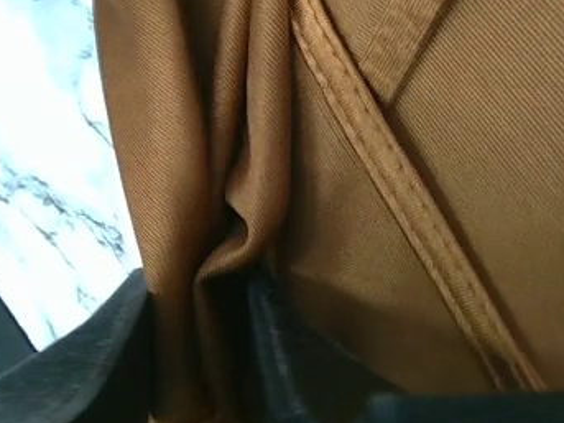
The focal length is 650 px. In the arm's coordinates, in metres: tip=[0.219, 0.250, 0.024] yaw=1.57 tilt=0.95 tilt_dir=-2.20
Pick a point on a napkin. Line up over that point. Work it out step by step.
Napkin: pixel (554, 96)
Spot straight below the gripper: (251, 262)
Gap right in the image ≈ 0.066 m
Gap up in the image ≈ 0.051 m
Image right, in the arm's axes = (cos(yaw), sin(yaw)) = (cos(1.57), sin(1.57)) = (0.001, 1.000)
Image up, in the arm's axes = (-sin(yaw), cos(yaw)) = (-1.000, 0.001)
Move = gap right · image right + gap up · image up = 0.066 · (0.001, 1.000) + 0.051 · (-1.000, 0.001) = (-0.051, 0.066) m
Goal = tip + move = (0.219, 0.250) + (-0.051, 0.066) = (0.168, 0.316) m
Length of the move = √((-0.051)² + 0.066²) = 0.083 m
Lined up before moving (within 0.02 m)? 0.083 ≥ 0.02, so no
